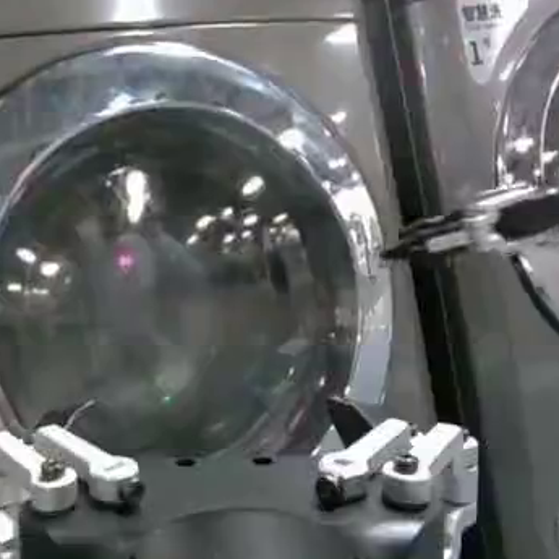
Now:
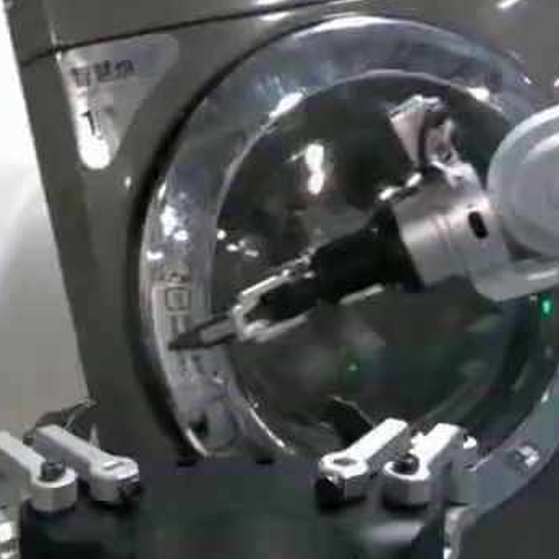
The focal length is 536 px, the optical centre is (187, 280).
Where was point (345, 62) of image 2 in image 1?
[138, 88]
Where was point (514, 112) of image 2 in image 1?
[302, 151]
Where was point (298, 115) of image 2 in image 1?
[88, 143]
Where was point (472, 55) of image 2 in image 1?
[263, 94]
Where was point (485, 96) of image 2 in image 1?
[275, 134]
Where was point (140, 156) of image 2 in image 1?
out of view
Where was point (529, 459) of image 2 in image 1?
hidden
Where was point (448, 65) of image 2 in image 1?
[240, 102]
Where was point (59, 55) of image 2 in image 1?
out of view
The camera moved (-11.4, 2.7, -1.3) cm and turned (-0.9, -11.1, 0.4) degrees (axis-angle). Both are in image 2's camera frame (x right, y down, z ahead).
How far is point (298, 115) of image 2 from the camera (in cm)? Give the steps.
In image 1: (88, 143)
Lens distortion: small
Without the rotation = (88, 143) rotated by (0.9, 11.1, -0.4) degrees = (192, 137)
Shift in x = 192 - 298 = -106 px
Pixels from centre = 192 - 187 = 5 px
Depth = (focal length * move right - pixels from centre * move ahead) / shift = (536 * (-11.4) - 5 * (-1.3)) / (-106) = (-6110.4 - (-6.5)) / (-106) = -6103.9 / (-106) = 57.6 cm
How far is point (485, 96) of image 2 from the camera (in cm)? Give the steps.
In image 1: (275, 134)
Lens distortion: small
Without the rotation = (275, 134) rotated by (0.9, 11.1, -0.4) degrees = (386, 116)
Shift in x = 386 - 485 = -99 px
Pixels from centre = 386 - 187 = 199 px
Depth = (focal length * move right - pixels from centre * move ahead) / shift = (536 * (-11.4) - 199 * (-1.3)) / (-99) = (-6110.4 - (-258.7)) / (-99) = -5851.7 / (-99) = 59.1 cm
